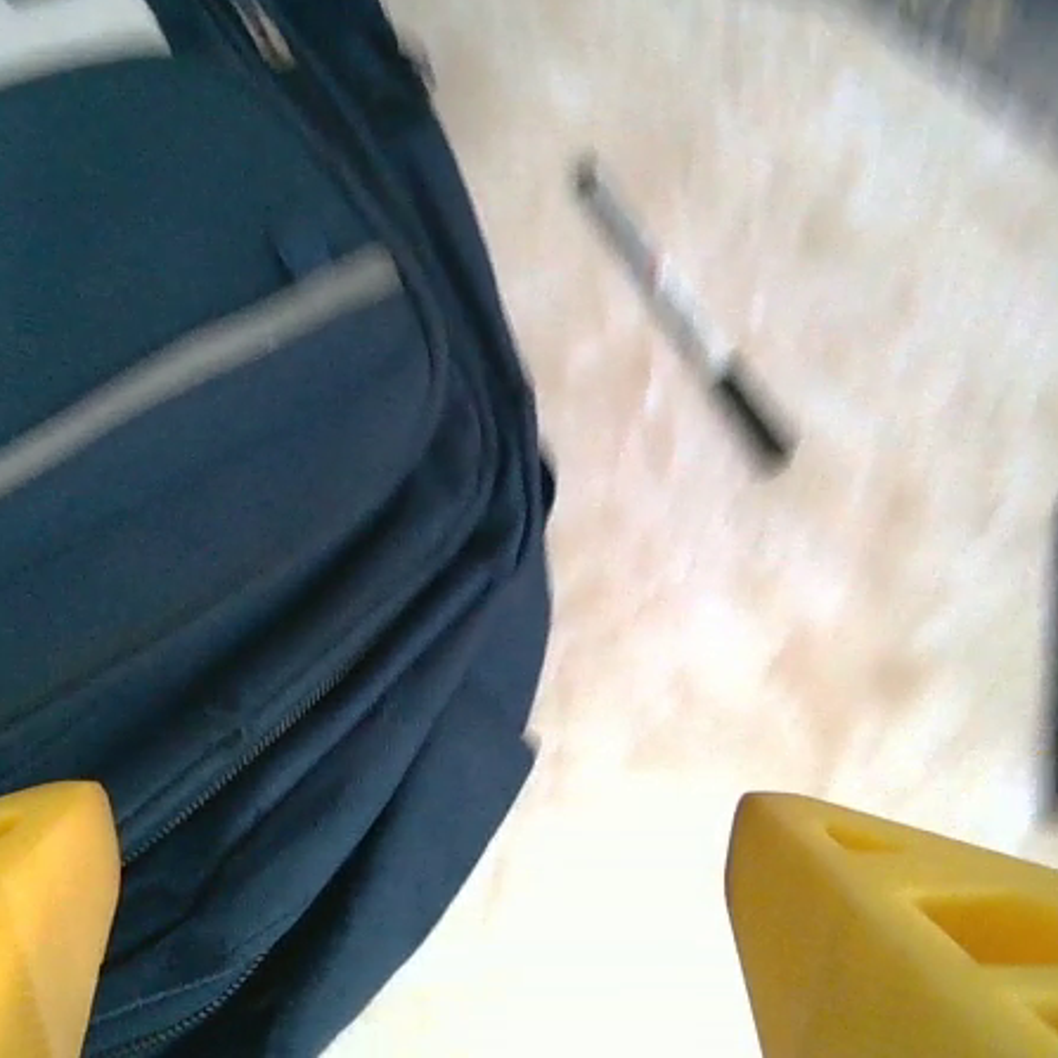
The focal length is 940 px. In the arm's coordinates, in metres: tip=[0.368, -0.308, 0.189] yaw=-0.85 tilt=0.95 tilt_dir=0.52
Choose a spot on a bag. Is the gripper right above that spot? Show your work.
Bag: at (107, 455)
Where the gripper would land: (275, 898)
Gap right in the picture ~ -0.048 m
Gap up in the picture ~ 0.093 m
Picture right, in the arm's axes = (cos(yaw), sin(yaw)) = (cos(-0.85), sin(-0.85)) = (0.660, -0.751)
Picture up, in the arm's axes = (-sin(yaw), cos(yaw)) = (0.751, 0.660)
Move = gap right * picture right + gap up * picture up = -0.048 * (0.660, -0.751) + 0.093 * (0.751, 0.660) = (0.038, 0.097) m
Goal = tip + move = (0.368, -0.308) + (0.038, 0.097) = (0.406, -0.211) m
Length of the move = sqrt(0.038**2 + 0.097**2) = 0.104 m
Lined up (within 0.02 m)? 0.104 >= 0.02, so no
